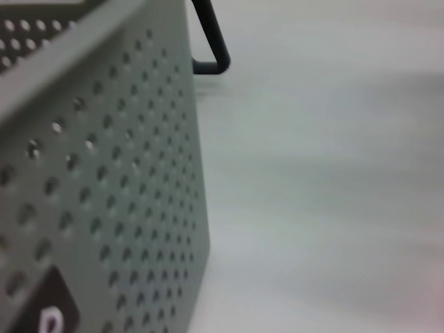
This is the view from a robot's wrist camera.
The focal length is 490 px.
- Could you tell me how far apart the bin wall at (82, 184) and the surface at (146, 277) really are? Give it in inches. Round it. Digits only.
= 2
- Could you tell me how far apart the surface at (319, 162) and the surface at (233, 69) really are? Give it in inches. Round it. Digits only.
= 7
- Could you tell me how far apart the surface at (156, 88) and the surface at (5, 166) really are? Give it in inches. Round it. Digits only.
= 3
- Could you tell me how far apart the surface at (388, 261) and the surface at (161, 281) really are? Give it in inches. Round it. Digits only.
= 5
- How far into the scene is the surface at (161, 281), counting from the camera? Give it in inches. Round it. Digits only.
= 7
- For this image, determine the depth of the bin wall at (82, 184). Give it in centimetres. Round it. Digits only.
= 12
